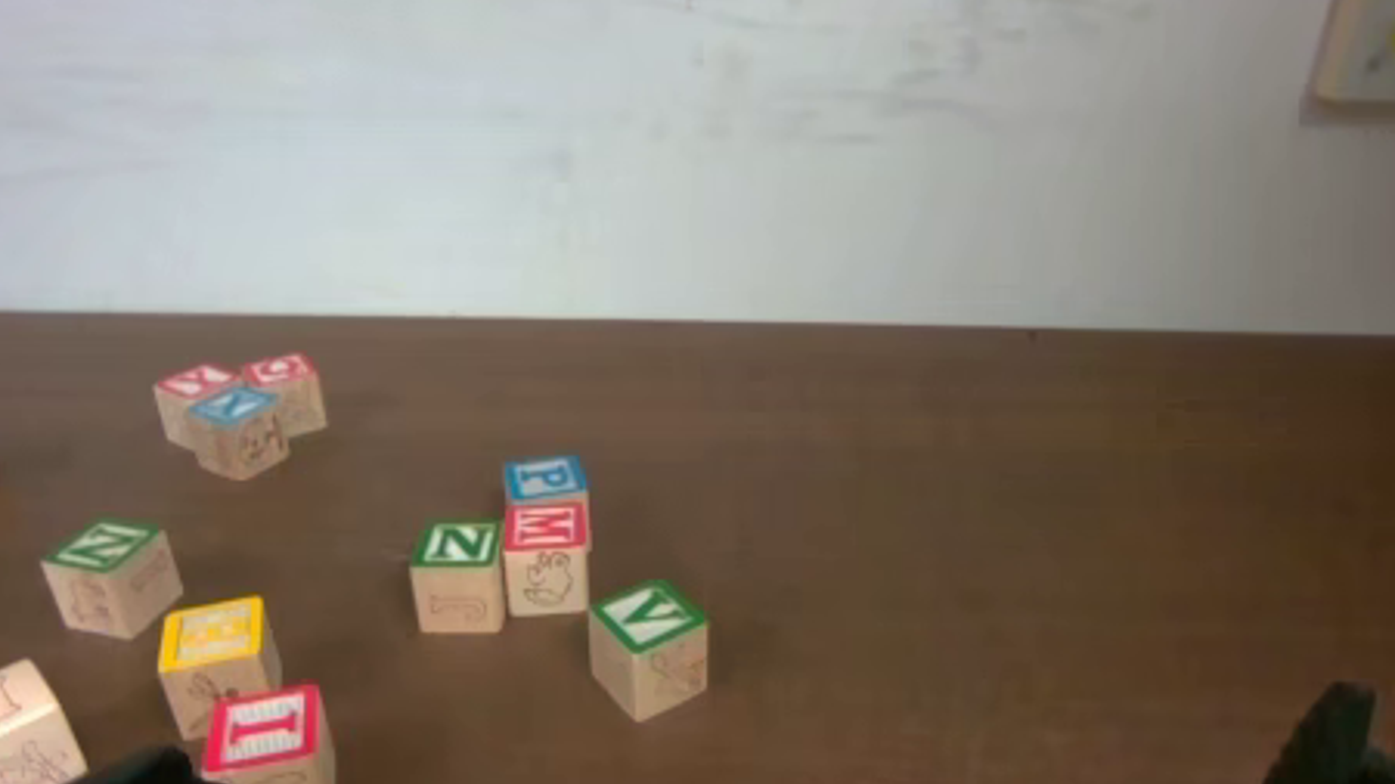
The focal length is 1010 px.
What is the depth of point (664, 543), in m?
0.424
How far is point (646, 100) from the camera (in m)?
0.562
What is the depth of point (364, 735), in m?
0.327
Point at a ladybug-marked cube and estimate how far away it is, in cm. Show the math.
Location: (646, 627)
Edges: (593, 673), (707, 624)
Size in pixels = √((707 − 593)² + (673 − 624)²) = 124 px
Real size ≈ 4.4 cm
Depth = focal length × real size ÷ size in pixels = 1010 × 4.4 ÷ 124 = 35.8 cm
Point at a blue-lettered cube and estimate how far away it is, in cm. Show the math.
Location: (240, 438)
Edges: (192, 444), (280, 424)
Size in pixels = √((280 − 192)² + (444 − 424)²) = 90 px
Real size ≈ 4.0 cm
Depth = focal length × real size ÷ size in pixels = 1010 × 4.0 ÷ 90 = 44.9 cm
